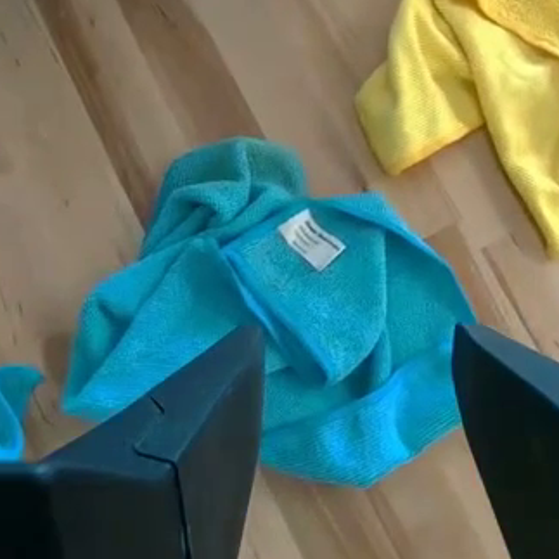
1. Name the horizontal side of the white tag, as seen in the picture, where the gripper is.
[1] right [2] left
1
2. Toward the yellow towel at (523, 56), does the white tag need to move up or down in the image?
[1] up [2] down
1
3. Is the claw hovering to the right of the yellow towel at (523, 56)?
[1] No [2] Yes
1
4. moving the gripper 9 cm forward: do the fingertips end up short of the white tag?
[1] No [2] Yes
2
